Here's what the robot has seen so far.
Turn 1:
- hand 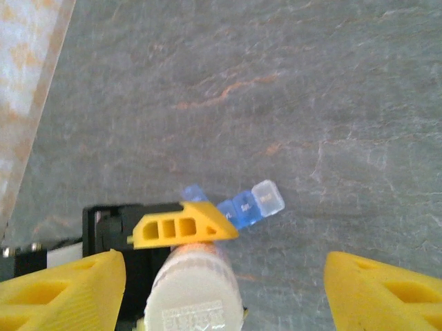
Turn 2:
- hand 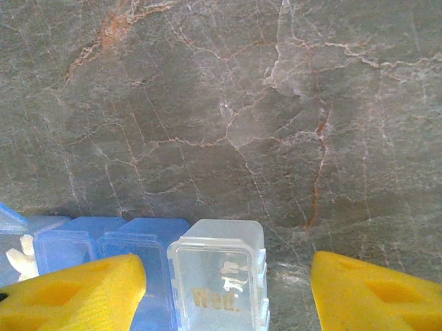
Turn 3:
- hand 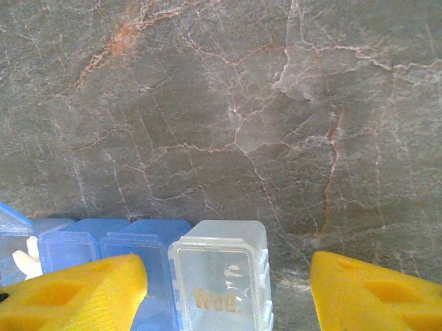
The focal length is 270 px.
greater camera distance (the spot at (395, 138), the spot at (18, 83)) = spot at (18, 83)
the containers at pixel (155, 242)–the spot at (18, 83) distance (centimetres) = 10
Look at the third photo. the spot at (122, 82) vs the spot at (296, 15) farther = spot at (122, 82)
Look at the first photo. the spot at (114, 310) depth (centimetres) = 9
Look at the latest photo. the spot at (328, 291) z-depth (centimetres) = 8
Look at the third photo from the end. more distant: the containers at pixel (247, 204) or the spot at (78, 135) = spot at (78, 135)
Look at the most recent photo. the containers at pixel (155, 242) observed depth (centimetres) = 9
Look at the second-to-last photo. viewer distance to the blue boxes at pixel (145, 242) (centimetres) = 9
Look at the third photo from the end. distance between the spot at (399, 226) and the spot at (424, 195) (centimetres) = 4
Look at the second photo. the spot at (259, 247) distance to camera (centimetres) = 8
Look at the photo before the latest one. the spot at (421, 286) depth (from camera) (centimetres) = 7
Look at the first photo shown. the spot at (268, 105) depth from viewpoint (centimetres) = 37
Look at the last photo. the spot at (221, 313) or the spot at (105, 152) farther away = spot at (105, 152)
